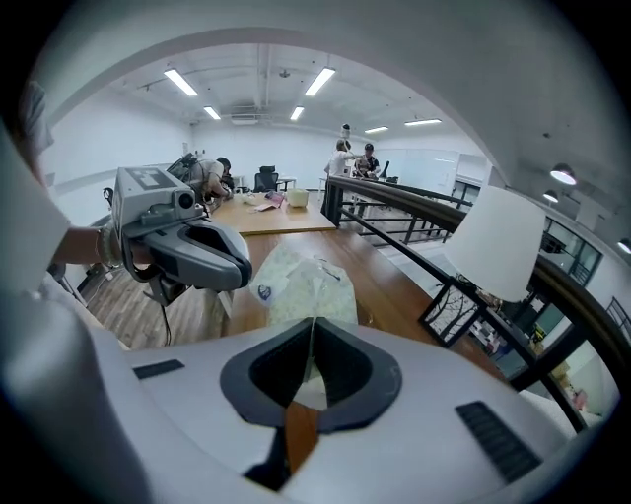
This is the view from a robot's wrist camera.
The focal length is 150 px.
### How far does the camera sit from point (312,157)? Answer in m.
about 5.198 m

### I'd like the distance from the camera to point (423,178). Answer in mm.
about 3904 mm

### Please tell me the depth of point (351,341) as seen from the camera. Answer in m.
about 0.074 m

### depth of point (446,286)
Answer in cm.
about 27.6 cm

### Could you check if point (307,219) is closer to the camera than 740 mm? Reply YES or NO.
NO

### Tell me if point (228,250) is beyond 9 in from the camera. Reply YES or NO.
NO

